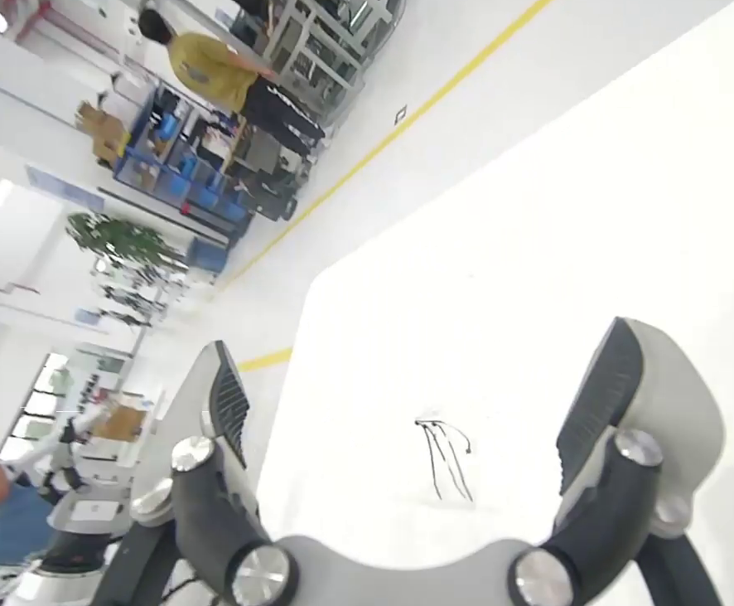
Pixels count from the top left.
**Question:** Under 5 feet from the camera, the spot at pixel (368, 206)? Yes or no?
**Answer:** No

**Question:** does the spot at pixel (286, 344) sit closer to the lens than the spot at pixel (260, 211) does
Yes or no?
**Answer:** Yes

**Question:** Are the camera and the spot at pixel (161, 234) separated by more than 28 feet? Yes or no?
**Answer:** No

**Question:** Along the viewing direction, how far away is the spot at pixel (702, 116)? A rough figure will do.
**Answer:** 1 foot

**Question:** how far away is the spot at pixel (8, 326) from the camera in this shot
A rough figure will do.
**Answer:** 19 feet

